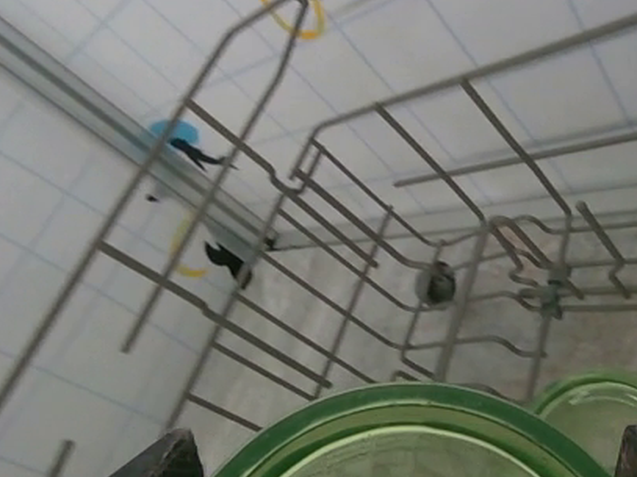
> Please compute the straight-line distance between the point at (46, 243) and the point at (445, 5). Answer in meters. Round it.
approx. 0.47 m
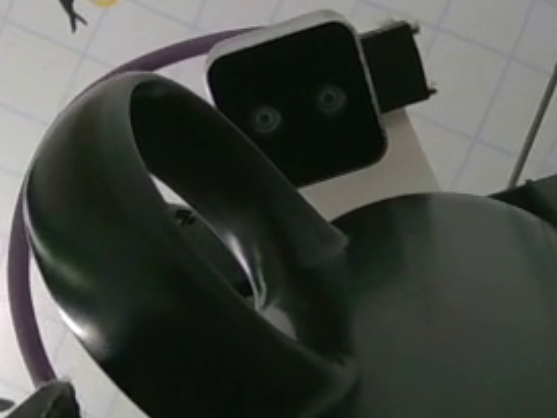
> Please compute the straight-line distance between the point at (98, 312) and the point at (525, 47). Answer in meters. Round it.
approx. 0.82 m
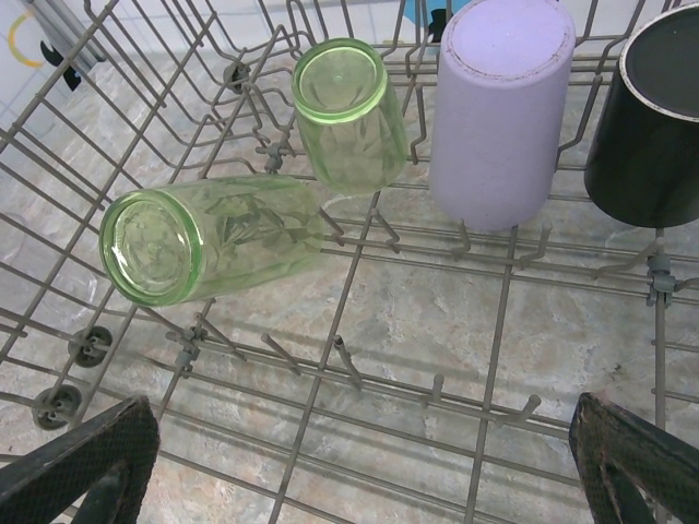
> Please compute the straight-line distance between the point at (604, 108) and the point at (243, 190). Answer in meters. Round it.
approx. 0.22 m
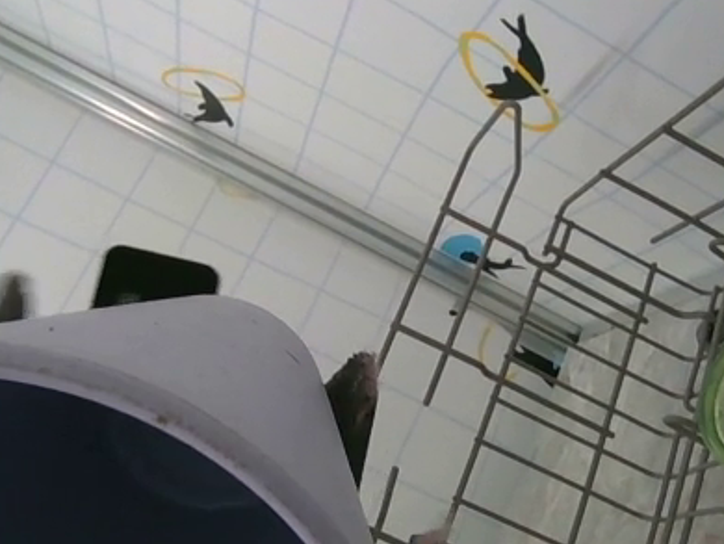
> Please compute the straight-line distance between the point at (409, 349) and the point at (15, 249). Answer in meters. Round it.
approx. 0.45 m
